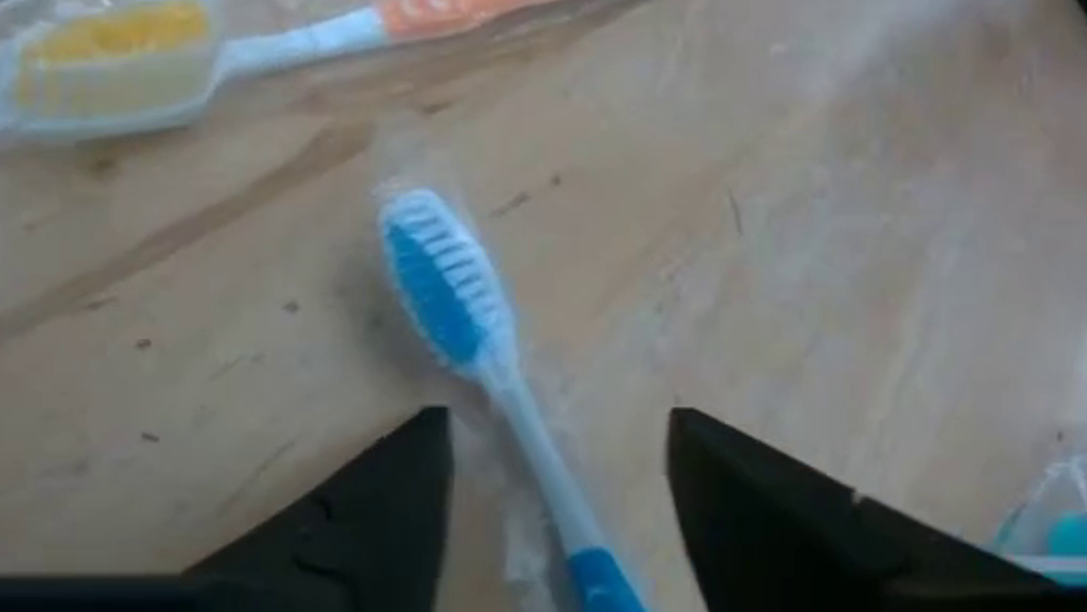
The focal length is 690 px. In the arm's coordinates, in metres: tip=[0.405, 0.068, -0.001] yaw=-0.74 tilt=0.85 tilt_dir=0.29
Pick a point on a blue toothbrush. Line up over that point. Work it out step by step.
Blue toothbrush: pixel (487, 357)
Where the gripper would land: (556, 434)
Gap right in the image ~ -0.017 m
Gap up in the image ~ 0.009 m
Image right, in the arm's axes = (cos(yaw), sin(yaw)) = (cos(-0.74), sin(-0.74)) = (0.738, -0.674)
Image up, in the arm's axes = (-sin(yaw), cos(yaw)) = (0.674, 0.738)
Move = gap right * image right + gap up * image up = -0.017 * (0.738, -0.674) + 0.009 * (0.674, 0.738) = (-0.006, 0.018) m
New position = tip + move = (0.405, 0.068) + (-0.006, 0.018) = (0.399, 0.086) m
Distance to move = sqrt((-0.006)**2 + 0.018**2) = 0.019 m
Lined up before the move (within 0.02 m)? 0.019 < 0.02, so yes
